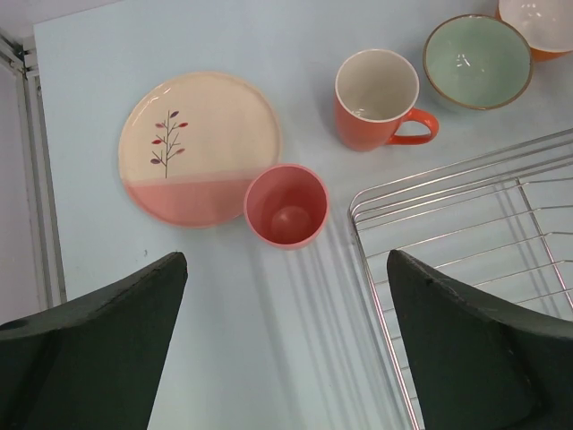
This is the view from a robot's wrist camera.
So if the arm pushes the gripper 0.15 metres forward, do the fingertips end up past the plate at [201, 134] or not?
no
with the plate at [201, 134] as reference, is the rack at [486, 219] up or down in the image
down
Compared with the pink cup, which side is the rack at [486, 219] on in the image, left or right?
right
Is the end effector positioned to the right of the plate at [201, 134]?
yes
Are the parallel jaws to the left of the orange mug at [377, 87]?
yes
